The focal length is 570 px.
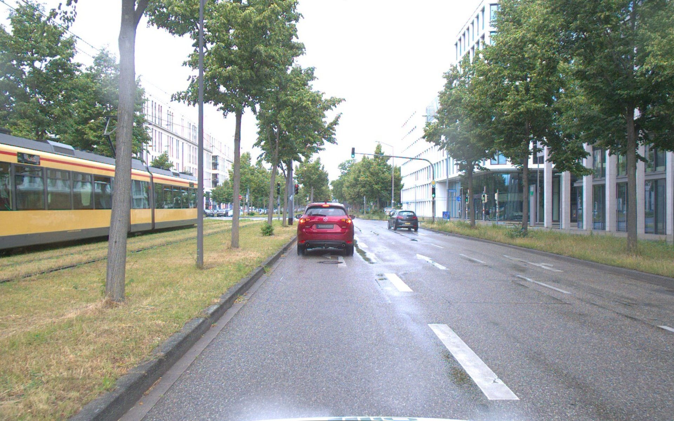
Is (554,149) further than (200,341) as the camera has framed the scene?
Yes

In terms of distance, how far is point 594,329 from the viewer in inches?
285

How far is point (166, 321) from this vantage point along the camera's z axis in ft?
21.7

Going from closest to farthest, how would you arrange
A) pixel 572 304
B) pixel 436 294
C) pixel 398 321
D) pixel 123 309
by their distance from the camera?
pixel 123 309 → pixel 398 321 → pixel 572 304 → pixel 436 294

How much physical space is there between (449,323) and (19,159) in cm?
1378

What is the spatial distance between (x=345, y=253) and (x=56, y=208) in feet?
30.8

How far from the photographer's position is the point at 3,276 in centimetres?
1128

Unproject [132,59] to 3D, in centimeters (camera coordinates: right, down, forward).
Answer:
(-279, -187, 751)

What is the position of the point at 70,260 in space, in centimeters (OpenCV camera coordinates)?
(-706, 132, 1470)

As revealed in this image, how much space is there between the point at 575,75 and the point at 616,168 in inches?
1154

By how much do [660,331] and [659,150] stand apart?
48.6ft

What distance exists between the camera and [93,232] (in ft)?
68.6

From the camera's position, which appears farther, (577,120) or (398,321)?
(577,120)

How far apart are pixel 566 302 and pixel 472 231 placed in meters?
24.3

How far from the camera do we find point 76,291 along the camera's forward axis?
366 inches

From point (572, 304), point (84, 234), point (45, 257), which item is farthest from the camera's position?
point (84, 234)

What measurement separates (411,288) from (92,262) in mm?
8443

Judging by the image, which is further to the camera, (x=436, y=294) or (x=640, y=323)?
(x=436, y=294)

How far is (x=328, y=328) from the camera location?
7219mm

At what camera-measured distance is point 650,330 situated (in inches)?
284

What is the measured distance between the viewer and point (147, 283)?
10.0 meters

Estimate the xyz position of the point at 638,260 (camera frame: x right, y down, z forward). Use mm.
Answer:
(7828, 1347, 14975)

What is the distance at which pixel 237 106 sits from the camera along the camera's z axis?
14.7 m
